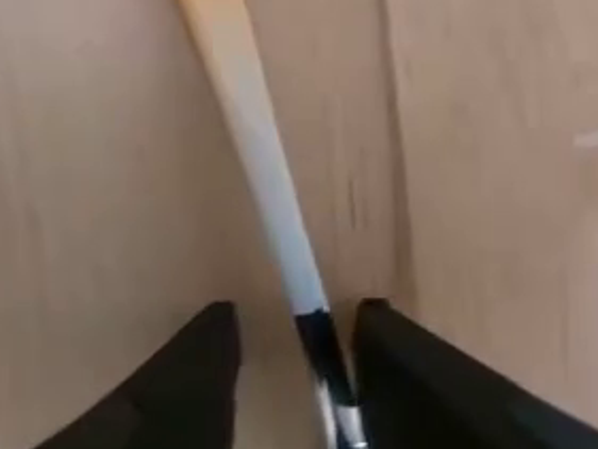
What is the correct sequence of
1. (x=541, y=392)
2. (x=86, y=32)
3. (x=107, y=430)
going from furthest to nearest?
(x=541, y=392)
(x=86, y=32)
(x=107, y=430)

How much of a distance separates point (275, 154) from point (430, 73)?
0.088ft

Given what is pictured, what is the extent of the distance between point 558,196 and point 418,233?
24 millimetres

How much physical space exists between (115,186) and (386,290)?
44mm

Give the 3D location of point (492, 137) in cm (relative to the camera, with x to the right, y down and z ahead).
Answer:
(3.0, -1.4, 11.0)

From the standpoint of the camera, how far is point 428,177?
0.109 m

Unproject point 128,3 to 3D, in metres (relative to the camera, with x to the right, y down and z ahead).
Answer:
(-0.024, -0.032, 0.096)

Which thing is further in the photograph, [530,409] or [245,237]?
[245,237]

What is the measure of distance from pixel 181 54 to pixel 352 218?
3.5cm

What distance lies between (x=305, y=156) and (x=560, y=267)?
0.046 metres

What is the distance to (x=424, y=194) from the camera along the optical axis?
0.358 ft

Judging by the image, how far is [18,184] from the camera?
9.6 centimetres

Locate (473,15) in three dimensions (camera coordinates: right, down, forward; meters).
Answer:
(0.026, -0.032, 0.107)

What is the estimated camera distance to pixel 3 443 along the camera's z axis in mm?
100

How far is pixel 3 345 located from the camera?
98mm

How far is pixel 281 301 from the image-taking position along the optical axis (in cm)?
10.5

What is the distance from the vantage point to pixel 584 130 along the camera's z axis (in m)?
0.114

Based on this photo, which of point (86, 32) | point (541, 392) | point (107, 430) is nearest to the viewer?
point (107, 430)

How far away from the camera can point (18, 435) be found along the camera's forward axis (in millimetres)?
100

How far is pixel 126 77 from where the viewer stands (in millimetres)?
97

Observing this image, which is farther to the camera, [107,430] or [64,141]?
[64,141]

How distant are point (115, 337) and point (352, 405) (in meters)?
0.038

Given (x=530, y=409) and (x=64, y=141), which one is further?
(x=64, y=141)
